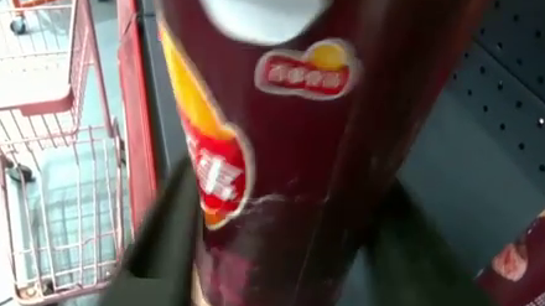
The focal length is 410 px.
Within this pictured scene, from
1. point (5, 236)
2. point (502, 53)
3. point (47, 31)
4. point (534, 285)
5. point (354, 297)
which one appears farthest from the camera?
point (47, 31)

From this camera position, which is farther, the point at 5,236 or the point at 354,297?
the point at 5,236

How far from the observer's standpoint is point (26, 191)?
126.6 cm

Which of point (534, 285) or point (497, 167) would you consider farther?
point (497, 167)

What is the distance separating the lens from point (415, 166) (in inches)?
13.24

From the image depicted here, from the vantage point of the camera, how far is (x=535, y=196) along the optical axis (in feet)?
1.10

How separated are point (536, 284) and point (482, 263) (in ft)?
0.28

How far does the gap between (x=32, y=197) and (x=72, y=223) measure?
180mm

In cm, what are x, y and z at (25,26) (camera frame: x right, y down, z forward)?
(-117.8, -60.3, 189.8)

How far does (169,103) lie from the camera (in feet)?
1.12

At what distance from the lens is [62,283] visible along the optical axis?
1.05 m

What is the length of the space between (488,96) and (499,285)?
8.83 inches

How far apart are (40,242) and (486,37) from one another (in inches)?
48.20

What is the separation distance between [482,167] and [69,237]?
1.16 metres

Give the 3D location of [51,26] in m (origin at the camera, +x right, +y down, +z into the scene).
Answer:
(-1.067, -0.611, 1.932)

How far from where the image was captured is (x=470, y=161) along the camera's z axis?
13.87 inches

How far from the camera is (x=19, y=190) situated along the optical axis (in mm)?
1264

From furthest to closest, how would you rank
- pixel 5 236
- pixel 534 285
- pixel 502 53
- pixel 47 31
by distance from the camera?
pixel 47 31 > pixel 5 236 > pixel 502 53 > pixel 534 285

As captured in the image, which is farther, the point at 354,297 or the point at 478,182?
the point at 478,182

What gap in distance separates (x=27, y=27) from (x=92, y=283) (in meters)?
1.46

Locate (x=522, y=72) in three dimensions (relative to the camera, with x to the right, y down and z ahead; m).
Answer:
(0.210, -0.067, 0.360)

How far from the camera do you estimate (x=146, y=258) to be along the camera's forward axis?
0.08m

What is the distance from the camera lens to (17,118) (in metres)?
0.66
